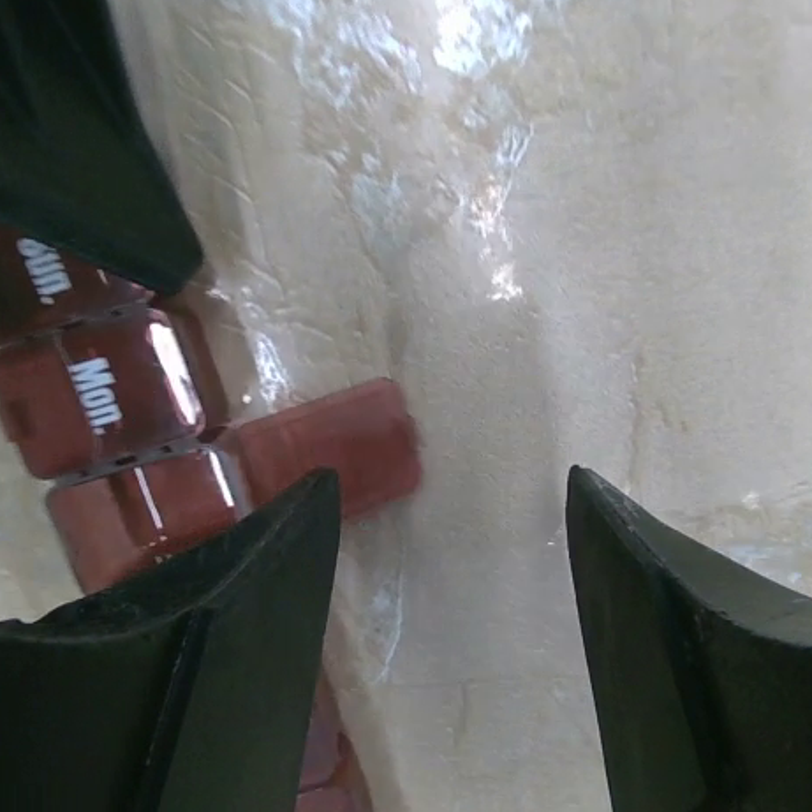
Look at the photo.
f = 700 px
Q1. Is my end effector aligned on the cap at [99, 393] inside 51 millimetres?
A1. no

Q2. How much farther forward along the gripper's pointing direction is the cap at [99, 393] than the fingertips? No need to be exact. Don't use digits.
A2. six millimetres

